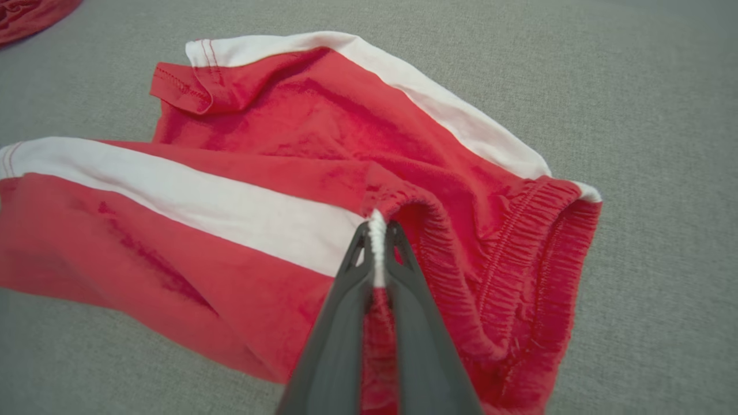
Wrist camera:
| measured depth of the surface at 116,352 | 16 centimeters |
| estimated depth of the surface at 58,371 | 16 centimeters |
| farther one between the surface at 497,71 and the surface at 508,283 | the surface at 497,71 |
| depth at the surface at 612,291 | 15 centimeters |
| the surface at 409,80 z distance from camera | 19 centimeters |
